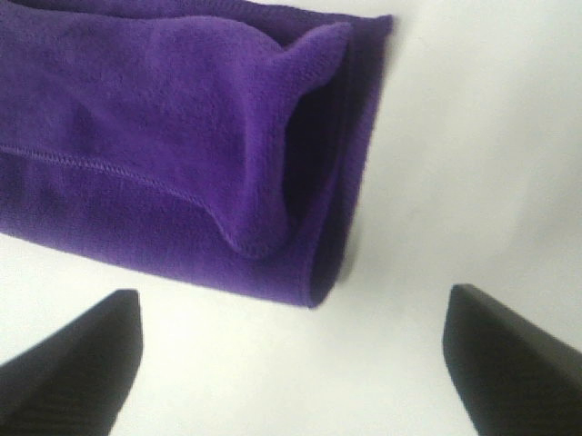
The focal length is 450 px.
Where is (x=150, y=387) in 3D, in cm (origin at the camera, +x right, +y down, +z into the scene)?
(-6.9, 9.0, 22.4)

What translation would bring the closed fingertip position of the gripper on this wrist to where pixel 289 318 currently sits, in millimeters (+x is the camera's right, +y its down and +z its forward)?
(-1, 21, 84)

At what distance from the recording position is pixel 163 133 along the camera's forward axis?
0.189m

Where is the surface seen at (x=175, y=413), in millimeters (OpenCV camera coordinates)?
(-56, 102, 222)

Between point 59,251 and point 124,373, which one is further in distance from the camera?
point 59,251

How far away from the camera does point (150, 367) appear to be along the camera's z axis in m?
0.223

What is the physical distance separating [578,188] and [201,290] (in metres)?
0.162

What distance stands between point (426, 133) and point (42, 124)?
0.169 m

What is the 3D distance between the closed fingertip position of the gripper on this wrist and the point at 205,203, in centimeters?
8.5

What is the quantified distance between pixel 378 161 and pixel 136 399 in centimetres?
16.4

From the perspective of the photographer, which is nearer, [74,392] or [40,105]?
[74,392]

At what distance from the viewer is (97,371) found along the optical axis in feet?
0.315

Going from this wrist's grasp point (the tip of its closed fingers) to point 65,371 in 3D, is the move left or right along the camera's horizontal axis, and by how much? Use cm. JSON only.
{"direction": "left", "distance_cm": 4.1}

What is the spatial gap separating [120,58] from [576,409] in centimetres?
18.7

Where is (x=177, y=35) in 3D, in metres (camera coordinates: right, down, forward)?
(-0.045, -0.066, 0.181)

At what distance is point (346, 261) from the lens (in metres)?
0.195

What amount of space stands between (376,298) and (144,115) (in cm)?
12.4

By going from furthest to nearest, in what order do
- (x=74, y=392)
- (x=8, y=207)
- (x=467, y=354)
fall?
(x=8, y=207)
(x=467, y=354)
(x=74, y=392)

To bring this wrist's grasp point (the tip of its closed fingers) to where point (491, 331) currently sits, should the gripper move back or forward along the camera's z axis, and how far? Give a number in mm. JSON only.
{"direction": "back", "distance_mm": 24}

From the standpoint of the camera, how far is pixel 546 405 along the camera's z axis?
3.08 inches

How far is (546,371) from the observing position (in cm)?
7.9

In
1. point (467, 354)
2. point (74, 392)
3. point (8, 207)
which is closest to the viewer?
point (74, 392)

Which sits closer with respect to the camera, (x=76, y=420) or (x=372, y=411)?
(x=76, y=420)

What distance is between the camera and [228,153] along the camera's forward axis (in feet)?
0.597

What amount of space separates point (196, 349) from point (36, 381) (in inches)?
5.75

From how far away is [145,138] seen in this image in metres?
0.193

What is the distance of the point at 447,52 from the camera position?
0.582 ft
